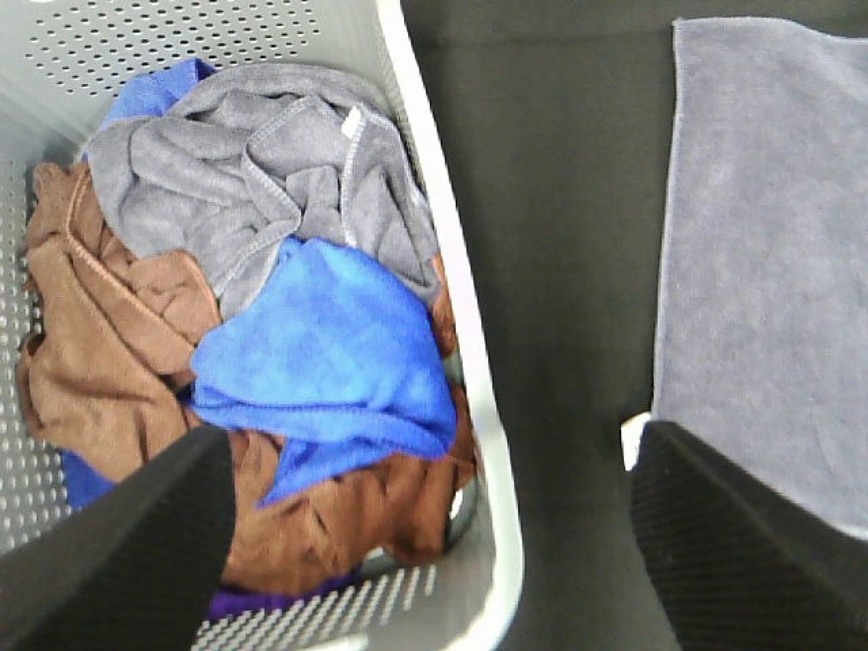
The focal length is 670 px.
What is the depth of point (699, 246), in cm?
44.7
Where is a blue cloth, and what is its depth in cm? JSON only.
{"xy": [327, 351], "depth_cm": 38.0}
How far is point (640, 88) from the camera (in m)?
0.470
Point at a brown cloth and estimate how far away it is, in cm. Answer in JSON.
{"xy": [96, 341], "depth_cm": 38.3}
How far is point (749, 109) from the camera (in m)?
0.462
